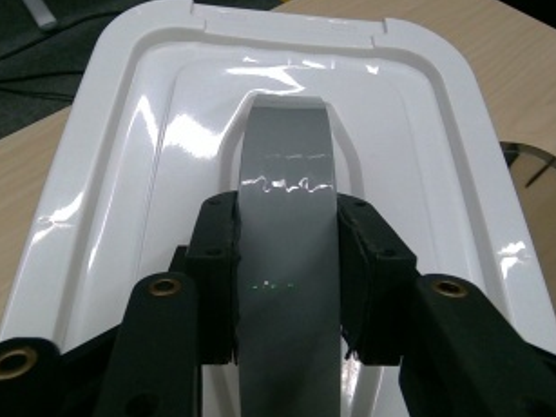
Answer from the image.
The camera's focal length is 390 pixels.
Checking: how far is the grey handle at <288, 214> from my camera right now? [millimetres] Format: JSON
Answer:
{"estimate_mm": 93}
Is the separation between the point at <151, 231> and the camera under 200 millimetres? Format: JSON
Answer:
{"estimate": true}
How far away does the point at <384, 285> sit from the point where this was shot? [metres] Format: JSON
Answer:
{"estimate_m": 0.077}
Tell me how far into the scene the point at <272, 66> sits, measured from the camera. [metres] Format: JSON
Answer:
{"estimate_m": 0.172}
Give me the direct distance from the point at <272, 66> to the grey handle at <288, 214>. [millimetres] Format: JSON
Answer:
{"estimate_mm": 102}
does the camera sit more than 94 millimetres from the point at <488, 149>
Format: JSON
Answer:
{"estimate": true}
